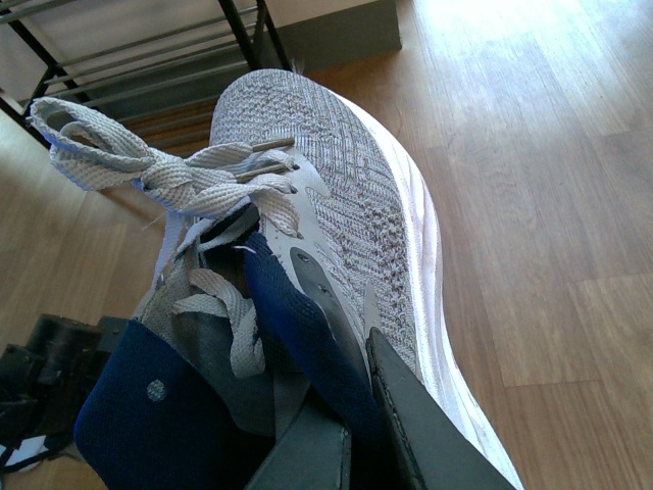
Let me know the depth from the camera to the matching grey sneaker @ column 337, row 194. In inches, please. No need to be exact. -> 6
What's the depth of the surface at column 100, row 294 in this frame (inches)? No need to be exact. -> 30
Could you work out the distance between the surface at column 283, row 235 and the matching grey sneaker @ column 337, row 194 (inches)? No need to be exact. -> 2
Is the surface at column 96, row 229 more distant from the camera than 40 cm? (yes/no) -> Yes
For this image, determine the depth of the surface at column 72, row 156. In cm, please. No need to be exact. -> 9
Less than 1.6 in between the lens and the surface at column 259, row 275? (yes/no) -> No
